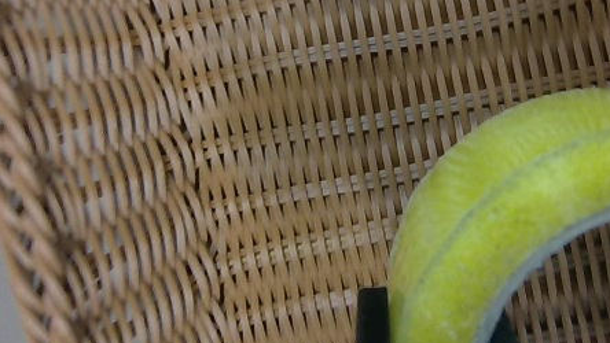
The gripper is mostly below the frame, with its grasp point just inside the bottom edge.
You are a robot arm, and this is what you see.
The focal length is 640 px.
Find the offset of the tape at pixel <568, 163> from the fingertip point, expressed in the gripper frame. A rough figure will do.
Right: 2 cm, up: 5 cm, back: 3 cm.
